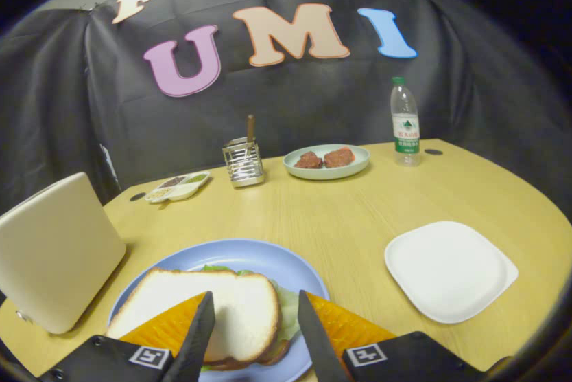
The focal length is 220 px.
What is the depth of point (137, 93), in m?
0.696
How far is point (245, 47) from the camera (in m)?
0.599
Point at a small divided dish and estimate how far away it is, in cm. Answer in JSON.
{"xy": [178, 188], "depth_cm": 57.0}
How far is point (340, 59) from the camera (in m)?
0.589
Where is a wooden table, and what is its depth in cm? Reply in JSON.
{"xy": [338, 214], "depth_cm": 33.6}
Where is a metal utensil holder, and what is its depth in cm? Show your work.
Position in the image: (243, 161)
Opposite edges: (226, 166), (260, 158)
Size in pixels = √((260 - 226)² + (166 - 158)²) = 35 px
Real size ≈ 8.3 cm
Depth = focal length × real size / size in pixels = 220 × 8.3 / 35 = 52.2 cm
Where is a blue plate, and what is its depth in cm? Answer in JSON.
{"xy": [256, 257], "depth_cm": 25.3}
